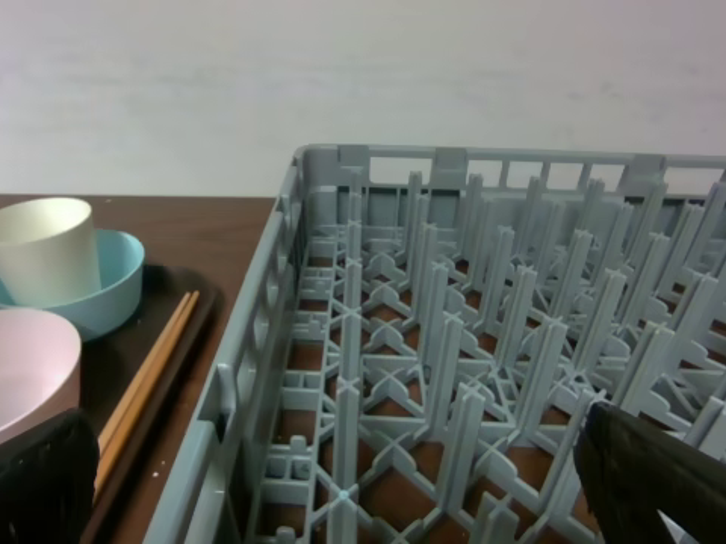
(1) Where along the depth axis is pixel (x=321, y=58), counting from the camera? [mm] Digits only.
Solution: 525
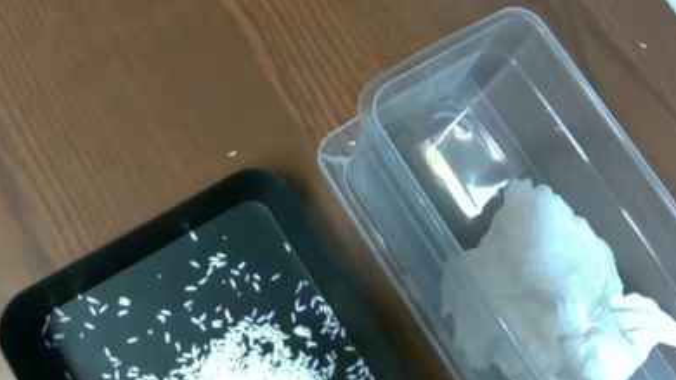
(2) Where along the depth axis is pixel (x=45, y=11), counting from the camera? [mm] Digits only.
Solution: 391
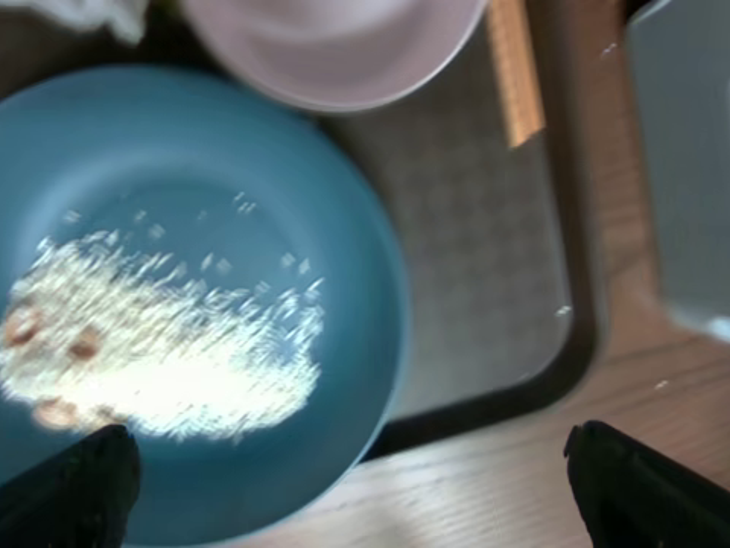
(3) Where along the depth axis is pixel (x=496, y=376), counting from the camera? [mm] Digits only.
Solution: 270
